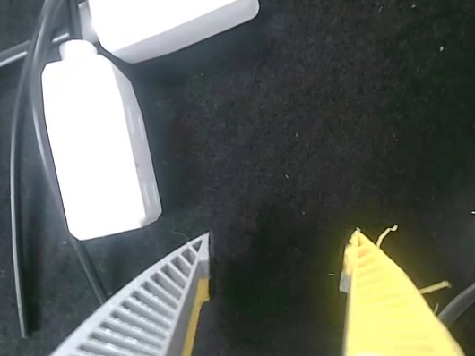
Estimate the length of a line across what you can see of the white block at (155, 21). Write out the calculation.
Actual size ≈ 4.6 cm
Edge pixels: (91, 21), (246, 21)
Size in the image = 246 - 91 = 155 px
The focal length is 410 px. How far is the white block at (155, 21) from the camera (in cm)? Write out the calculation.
Depth = focal length · actual size / size in the image = 410 · 4.6 / 155 = 12.2 cm
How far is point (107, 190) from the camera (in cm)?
11.1
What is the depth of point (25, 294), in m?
0.136
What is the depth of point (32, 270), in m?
0.140
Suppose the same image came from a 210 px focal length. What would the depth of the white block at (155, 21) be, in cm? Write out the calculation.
Depth = focal length · actual size / size in the image = 210 · 4.6 / 155 = 6.2 cm
